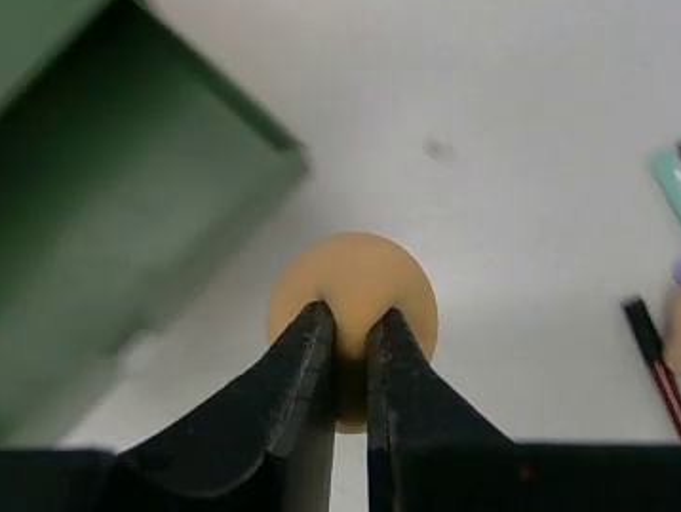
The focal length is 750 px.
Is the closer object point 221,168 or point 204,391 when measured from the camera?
point 221,168

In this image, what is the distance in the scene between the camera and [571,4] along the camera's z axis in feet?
1.471

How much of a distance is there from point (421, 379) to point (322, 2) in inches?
15.65

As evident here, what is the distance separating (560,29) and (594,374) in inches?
8.28

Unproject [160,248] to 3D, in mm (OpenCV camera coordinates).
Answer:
(-72, -3, 303)

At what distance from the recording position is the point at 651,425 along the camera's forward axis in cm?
42.7

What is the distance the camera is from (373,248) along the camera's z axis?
5.79 inches

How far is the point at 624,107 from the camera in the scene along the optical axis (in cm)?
44.2

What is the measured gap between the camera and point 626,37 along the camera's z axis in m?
0.445

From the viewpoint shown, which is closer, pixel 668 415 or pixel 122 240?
pixel 122 240

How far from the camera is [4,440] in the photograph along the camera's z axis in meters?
0.301

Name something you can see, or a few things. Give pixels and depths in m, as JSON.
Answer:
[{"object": "tan sponge", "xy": [354, 273], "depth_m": 0.146}, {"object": "open drawer", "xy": [69, 261], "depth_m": 0.305}]

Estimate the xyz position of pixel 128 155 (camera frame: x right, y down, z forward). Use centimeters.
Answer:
(-8.6, -4.1, 30.6)

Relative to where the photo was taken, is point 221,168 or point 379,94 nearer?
point 221,168

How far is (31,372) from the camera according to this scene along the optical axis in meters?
0.303

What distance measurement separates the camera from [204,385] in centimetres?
44.7

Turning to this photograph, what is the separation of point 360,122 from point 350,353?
32.3 centimetres

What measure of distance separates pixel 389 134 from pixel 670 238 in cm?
18.1
